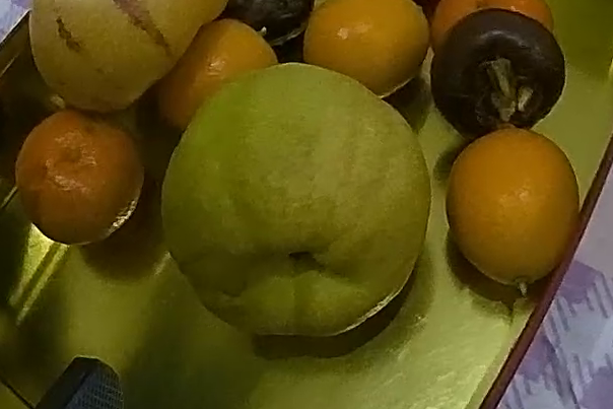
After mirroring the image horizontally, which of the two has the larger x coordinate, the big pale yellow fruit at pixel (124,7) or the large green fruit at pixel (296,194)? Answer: the big pale yellow fruit
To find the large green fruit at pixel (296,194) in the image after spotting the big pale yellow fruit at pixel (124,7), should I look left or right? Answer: right
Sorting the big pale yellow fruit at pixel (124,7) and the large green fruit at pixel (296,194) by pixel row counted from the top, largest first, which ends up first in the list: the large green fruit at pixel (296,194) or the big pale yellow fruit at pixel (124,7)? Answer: the large green fruit
